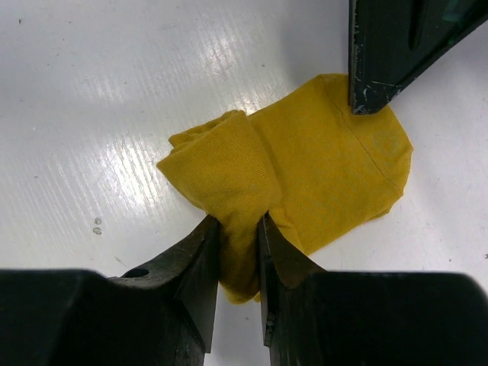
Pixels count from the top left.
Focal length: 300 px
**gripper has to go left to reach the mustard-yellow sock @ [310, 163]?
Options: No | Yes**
No

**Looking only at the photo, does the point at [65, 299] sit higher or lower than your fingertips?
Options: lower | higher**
lower

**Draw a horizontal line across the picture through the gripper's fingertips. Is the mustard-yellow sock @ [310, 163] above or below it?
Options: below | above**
above

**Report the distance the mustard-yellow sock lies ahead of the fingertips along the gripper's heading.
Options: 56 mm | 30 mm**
30 mm

